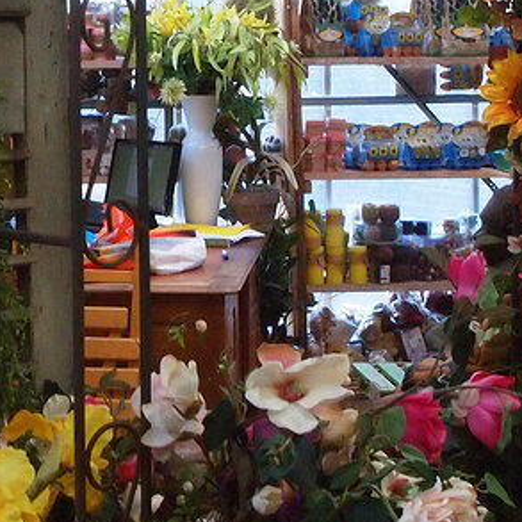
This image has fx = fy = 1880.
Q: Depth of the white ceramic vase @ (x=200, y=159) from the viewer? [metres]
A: 5.0 metres
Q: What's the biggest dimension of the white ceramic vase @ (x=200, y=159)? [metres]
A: 0.4 metres
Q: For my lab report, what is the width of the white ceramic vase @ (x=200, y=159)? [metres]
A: 0.1 metres
